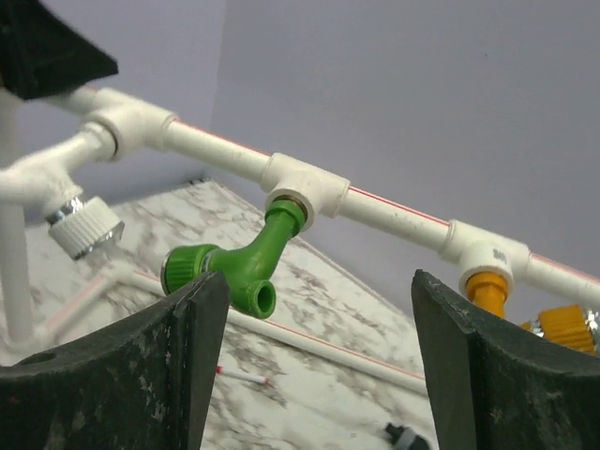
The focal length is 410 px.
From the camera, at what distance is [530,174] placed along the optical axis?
593 mm

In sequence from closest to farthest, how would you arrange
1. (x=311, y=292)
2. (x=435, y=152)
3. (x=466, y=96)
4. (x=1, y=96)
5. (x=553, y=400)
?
1. (x=553, y=400)
2. (x=1, y=96)
3. (x=466, y=96)
4. (x=435, y=152)
5. (x=311, y=292)

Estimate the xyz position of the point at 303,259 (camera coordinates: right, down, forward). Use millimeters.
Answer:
(9, 73, 875)

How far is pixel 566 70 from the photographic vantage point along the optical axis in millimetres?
520

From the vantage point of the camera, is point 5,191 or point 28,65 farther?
point 28,65

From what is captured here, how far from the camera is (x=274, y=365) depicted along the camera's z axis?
63.3 centimetres

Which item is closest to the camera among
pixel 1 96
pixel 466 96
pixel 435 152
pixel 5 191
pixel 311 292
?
pixel 5 191

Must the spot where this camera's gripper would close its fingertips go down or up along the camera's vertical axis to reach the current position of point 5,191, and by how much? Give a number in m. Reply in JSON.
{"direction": "up", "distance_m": 0.038}

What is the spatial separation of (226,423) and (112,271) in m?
0.305

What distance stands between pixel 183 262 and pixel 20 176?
0.104 metres

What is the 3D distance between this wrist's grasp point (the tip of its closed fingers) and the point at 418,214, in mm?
181

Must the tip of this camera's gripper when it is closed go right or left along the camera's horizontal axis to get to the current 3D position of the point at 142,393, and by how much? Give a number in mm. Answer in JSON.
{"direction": "left", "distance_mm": 40}

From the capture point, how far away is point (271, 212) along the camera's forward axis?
276 millimetres

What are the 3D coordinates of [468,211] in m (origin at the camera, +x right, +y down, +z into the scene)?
(0.287, -0.023, 0.672)

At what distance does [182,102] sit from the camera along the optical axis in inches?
36.58

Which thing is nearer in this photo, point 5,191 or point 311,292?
point 5,191

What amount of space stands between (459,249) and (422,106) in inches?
17.50

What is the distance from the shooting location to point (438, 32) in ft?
2.023

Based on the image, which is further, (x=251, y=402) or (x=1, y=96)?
(x=251, y=402)

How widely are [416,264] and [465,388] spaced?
708 mm

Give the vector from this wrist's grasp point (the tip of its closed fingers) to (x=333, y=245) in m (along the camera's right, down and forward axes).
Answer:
(0.067, 0.024, 0.741)

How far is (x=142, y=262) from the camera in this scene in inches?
29.46

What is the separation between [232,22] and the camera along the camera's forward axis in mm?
890

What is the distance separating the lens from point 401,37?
25.92 inches

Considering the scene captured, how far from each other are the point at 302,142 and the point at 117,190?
41.9 cm

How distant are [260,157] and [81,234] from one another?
0.435 feet

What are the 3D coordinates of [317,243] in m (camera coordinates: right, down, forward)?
(0.041, 0.041, 0.919)
